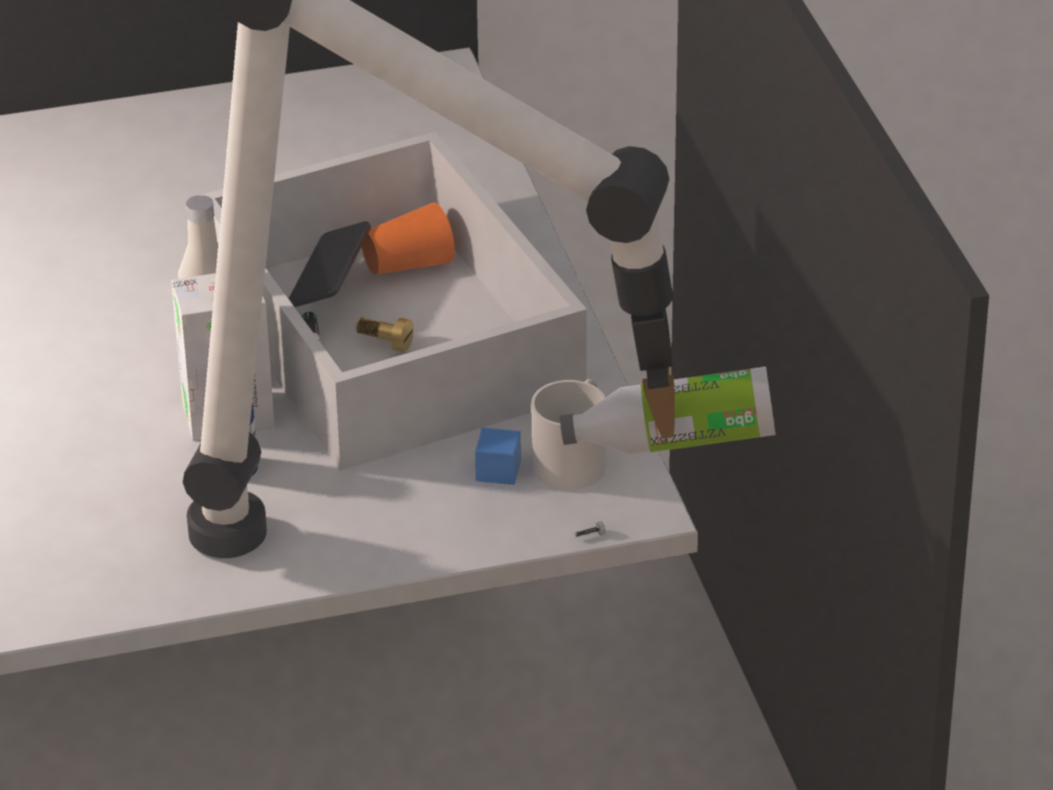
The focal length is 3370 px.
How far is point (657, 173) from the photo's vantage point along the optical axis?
3.15 m

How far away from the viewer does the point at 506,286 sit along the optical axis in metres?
3.87

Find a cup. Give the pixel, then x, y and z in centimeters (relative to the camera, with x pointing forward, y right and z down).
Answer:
(410,241), at (391.7, -13.5, -17.8)

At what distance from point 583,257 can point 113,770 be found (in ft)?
4.44

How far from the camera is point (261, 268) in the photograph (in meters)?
3.35

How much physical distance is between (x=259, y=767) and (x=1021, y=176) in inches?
72.57

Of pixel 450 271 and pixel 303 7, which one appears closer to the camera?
pixel 303 7

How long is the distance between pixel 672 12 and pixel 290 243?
2.24 meters

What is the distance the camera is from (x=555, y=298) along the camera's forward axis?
147.24 inches

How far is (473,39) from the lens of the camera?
436.2cm

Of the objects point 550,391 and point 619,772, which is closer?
point 550,391

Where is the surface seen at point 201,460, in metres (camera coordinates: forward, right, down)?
(3.492, -0.337, 0.068)

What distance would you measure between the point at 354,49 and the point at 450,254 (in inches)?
32.54

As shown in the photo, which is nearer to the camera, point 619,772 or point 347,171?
point 347,171

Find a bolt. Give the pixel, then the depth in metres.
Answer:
(597, 528), 3.576 metres

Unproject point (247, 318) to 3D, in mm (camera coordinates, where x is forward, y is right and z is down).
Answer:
(3377, -280, -77)

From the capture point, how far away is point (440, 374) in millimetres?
3661

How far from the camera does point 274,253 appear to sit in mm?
3966

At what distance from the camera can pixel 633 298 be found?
320.5 cm
